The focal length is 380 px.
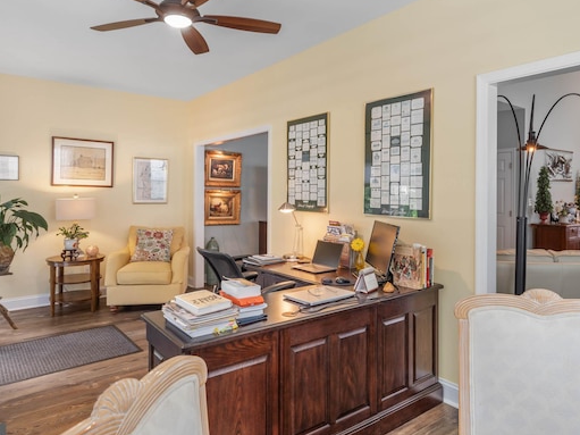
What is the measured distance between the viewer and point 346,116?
328 centimetres

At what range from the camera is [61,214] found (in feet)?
15.2

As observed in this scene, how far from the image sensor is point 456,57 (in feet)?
8.24

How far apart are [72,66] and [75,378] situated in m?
3.31

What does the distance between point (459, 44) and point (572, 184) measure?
539 centimetres

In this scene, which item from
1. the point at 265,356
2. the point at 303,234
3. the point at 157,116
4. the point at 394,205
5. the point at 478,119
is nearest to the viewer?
the point at 265,356

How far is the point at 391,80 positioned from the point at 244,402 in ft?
8.08

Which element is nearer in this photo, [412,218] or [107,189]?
[412,218]

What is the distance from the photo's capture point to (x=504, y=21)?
7.48 feet

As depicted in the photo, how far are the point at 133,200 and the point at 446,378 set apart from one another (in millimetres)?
4604

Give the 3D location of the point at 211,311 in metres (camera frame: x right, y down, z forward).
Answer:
(-0.35, 0.42, 1.68)

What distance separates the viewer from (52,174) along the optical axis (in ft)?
15.9

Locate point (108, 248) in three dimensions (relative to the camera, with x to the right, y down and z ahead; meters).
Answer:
(-2.54, 0.42, 5.28)

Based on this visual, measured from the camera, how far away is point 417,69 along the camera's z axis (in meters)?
2.74

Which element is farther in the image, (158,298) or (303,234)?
(158,298)

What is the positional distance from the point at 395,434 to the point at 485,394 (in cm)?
118

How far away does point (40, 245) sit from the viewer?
4825mm

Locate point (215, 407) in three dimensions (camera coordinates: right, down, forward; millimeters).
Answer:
(-322, 814, 1643)

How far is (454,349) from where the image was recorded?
2.59m

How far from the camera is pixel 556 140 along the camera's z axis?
593cm

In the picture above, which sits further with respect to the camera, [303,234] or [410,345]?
[303,234]

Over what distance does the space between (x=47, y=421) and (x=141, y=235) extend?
2.85 metres

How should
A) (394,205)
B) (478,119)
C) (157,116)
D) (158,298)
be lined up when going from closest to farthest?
(478,119) < (394,205) < (158,298) < (157,116)
